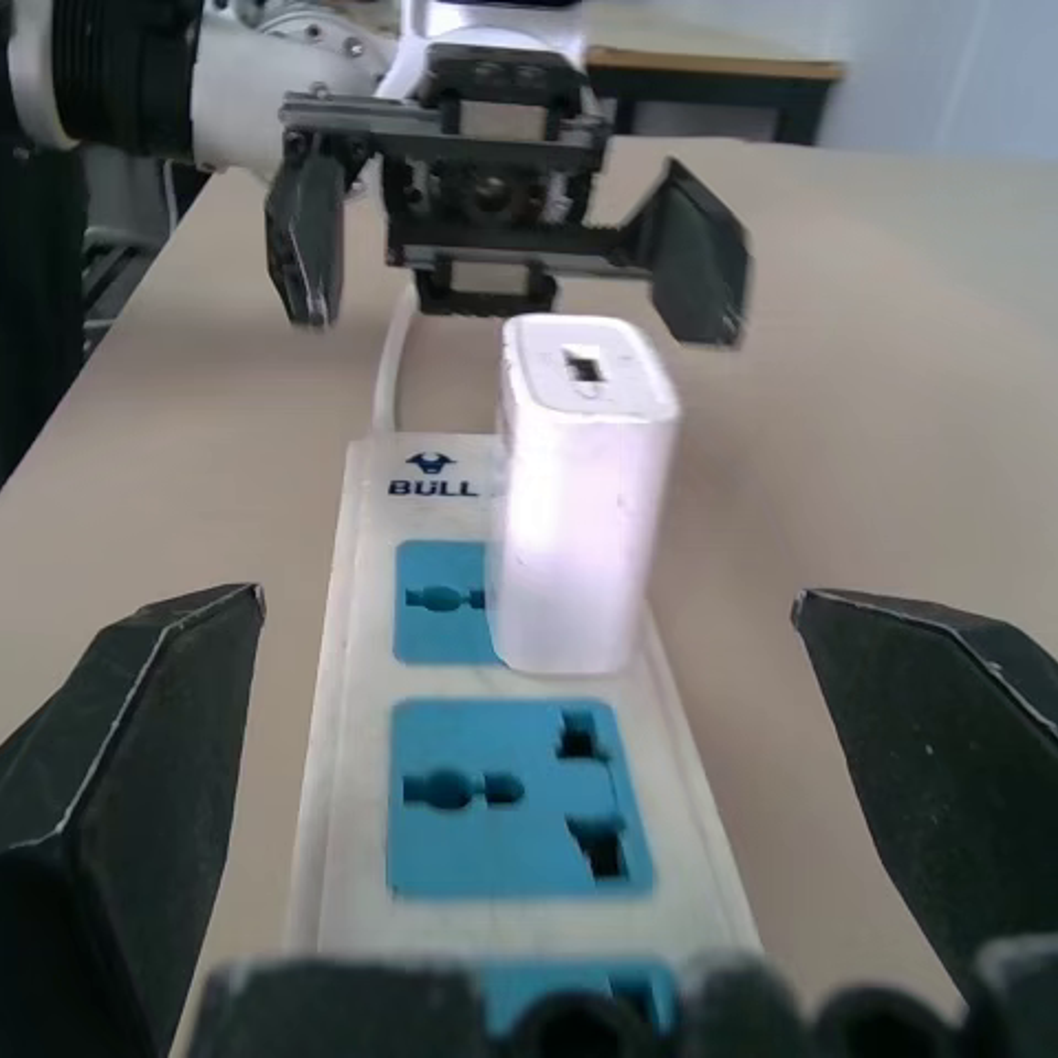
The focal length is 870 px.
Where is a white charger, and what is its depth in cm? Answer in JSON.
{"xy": [591, 413], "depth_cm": 12.2}
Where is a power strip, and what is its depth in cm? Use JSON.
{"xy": [415, 486], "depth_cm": 18.9}
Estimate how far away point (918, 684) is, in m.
0.080
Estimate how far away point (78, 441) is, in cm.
25.8
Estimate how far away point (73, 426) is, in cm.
26.5
